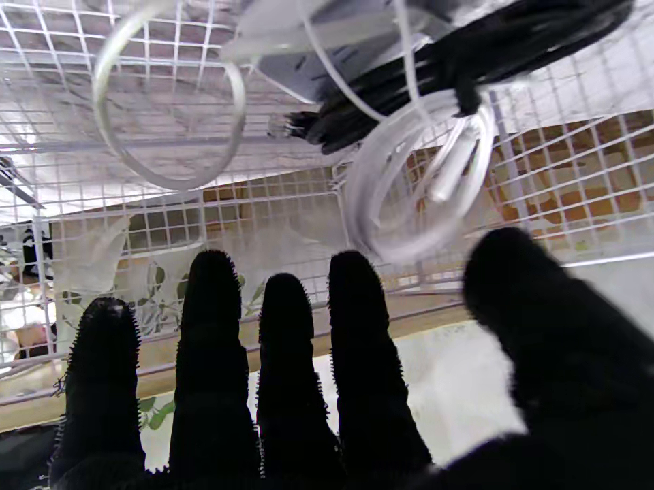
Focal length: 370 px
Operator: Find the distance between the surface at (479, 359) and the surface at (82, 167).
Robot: 64.1 centimeters.
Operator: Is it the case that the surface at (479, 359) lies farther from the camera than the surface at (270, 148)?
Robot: Yes.
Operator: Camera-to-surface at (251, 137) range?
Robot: 34.8 centimeters.
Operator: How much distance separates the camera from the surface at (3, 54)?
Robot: 17.5 centimeters.
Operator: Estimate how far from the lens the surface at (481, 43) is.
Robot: 12.3 centimeters.
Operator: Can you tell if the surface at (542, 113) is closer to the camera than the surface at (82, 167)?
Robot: No.
